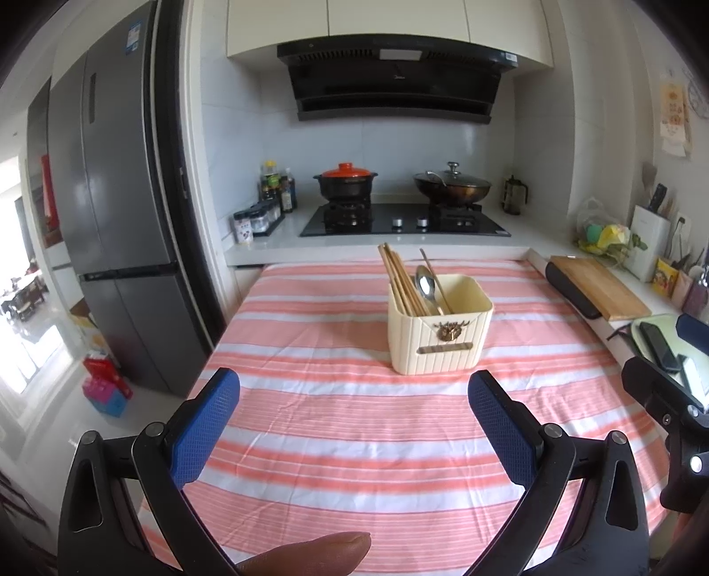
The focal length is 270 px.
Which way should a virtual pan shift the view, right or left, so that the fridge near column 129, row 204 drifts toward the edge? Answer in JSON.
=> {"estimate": "right"}
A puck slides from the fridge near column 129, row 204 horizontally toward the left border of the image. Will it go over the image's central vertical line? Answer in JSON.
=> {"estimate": "no"}
